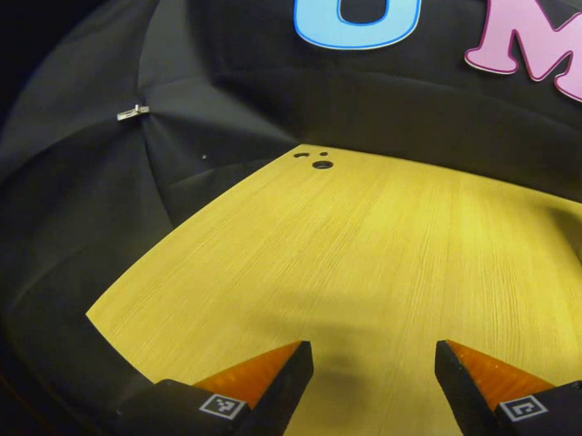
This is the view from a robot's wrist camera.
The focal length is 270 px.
What's the distance to pixel <370, 353> from the camera position in m? -> 0.233
Looking at this photo, what's the depth of the worktop at pixel <371, 272> in m? -> 0.331
Range to pixel <380, 365> in m? -> 0.218
Give me the difference in range between pixel <212, 61> and pixel <468, 254>, the first being farther. I need it in m. -> 0.280
Distance from camera: which is greater, pixel <414, 106> or pixel <206, 76>? -> pixel <206, 76>
What is the depth value of pixel <515, 74> in m? -> 0.313
How far would I have to move to get from pixel <515, 74> to the worktop at pixel <371, 272> in a straight line in m? -> 0.539
